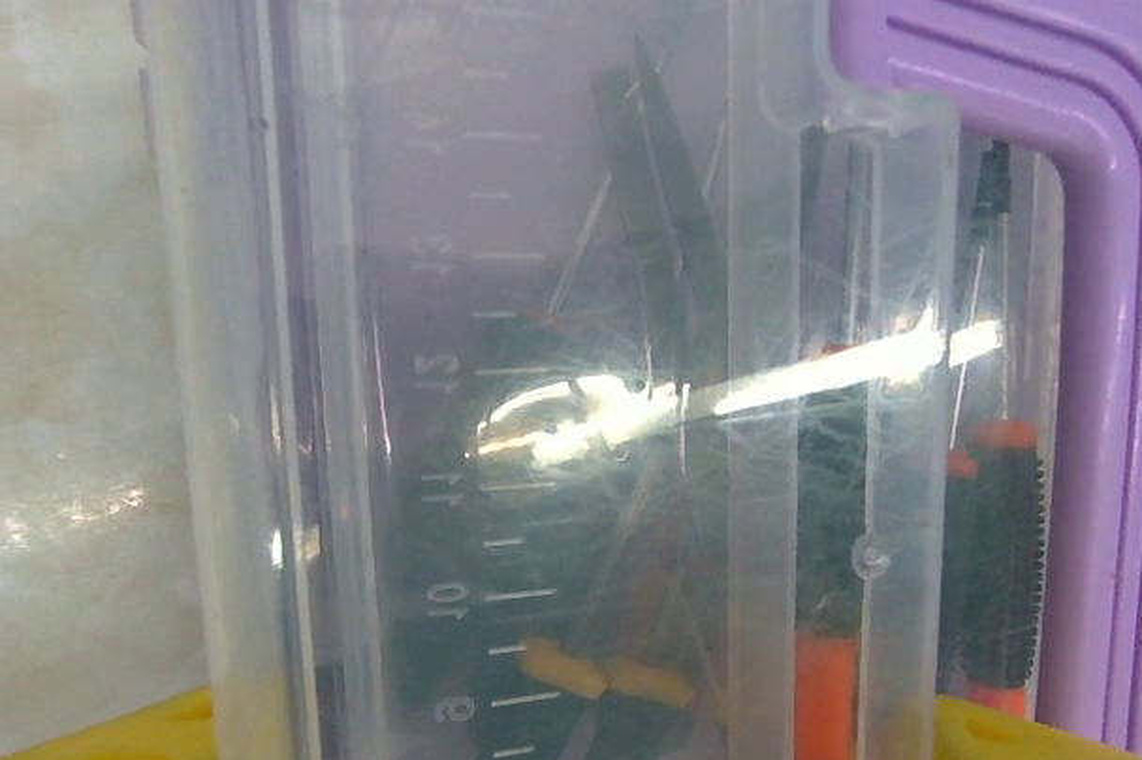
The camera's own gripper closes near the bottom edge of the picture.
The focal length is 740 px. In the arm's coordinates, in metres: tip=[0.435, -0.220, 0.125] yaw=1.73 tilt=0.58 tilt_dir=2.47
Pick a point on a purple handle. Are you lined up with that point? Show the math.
Purple handle: at (1088, 83)
Where the gripper would land: (596, 727)
Gap right in the image: about 0.053 m
Gap up in the image: about 0.080 m
Image right, in the arm's axes = (cos(yaw), sin(yaw)) = (cos(1.73), sin(1.73)) = (-0.159, 0.987)
Image up, in the arm's axes = (-sin(yaw), cos(yaw)) = (-0.987, -0.159)
Move = gap right * image right + gap up * image up = 0.053 * (-0.159, 0.987) + 0.080 * (-0.987, -0.159) = (-0.087, 0.040) m
Target = tip + move = (0.435, -0.220) + (-0.087, 0.040) = (0.348, -0.180) m
Length of the move = sqrt((-0.087)^2 + 0.040^2) = 0.096 m
Lined up (within 0.02 m)? 0.096 >= 0.02, so no
